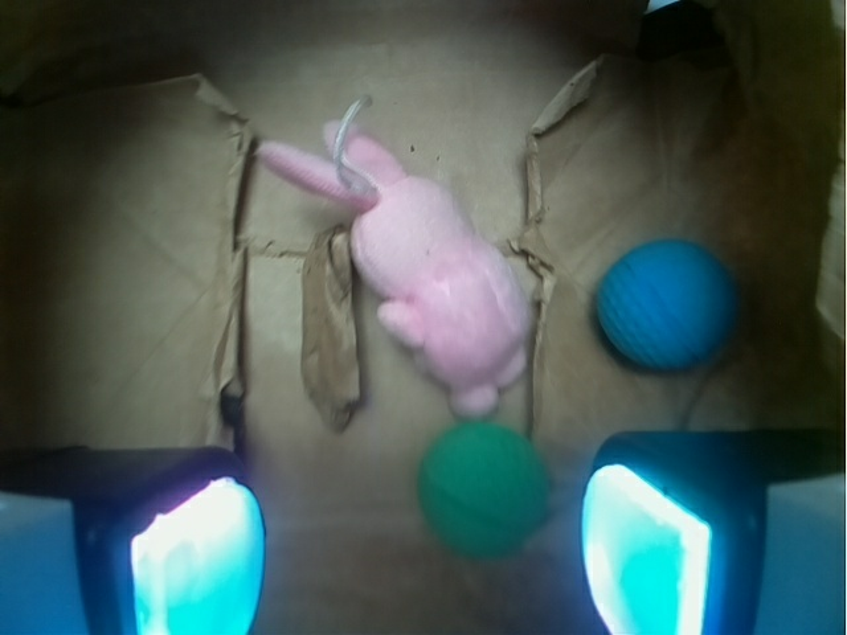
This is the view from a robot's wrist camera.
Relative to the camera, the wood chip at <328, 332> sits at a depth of 13.4 centimetres.
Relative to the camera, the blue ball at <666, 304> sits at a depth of 12.0 centimetres.
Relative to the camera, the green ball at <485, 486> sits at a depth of 12.0 centimetres.
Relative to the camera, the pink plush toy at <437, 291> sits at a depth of 11.9 centimetres.
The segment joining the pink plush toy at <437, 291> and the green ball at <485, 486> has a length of 5.5 centimetres.
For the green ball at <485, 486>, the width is 3.7 centimetres.
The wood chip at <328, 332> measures 1.7 centimetres across.
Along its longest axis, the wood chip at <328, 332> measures 6.7 centimetres.
